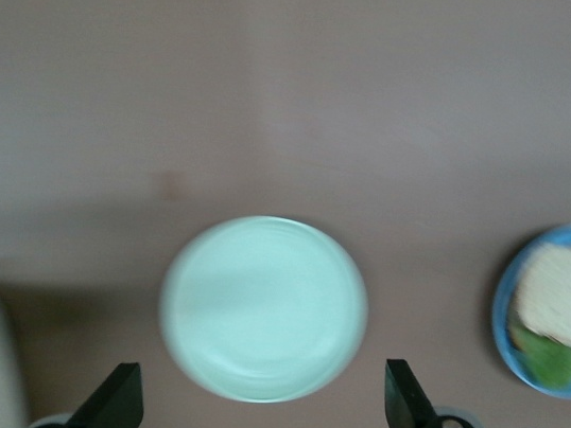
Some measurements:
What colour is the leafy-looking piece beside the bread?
Green
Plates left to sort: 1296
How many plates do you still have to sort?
I still have 1296 plates to sort.
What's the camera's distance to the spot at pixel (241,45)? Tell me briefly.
The depth of the spot at pixel (241,45) is 0.408 metres.
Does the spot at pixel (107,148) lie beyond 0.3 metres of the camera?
Yes.
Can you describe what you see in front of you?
I see a plain, pale round plate with nothing on it, resting on a brownish-grey surface between my two dark gripper fingers. At the right edge, partly cut off, is another plate holding what looks like a sandwich. A pale object is also just visible at the lower left edge.
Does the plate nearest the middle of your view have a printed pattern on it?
No, its surface looks plain and smooth, with no printed pattern.
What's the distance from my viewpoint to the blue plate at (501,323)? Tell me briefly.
The estimated depth of the blue plate at (501,323) from the camera is 0.449 metres.
